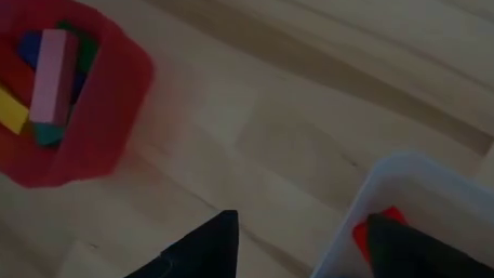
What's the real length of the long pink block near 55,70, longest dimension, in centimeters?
7.3 centimeters.
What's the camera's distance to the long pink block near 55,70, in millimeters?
273 millimeters.
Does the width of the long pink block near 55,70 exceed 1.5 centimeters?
Yes.
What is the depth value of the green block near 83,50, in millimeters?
286 millimeters.
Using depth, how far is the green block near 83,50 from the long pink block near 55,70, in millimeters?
29 millimeters.
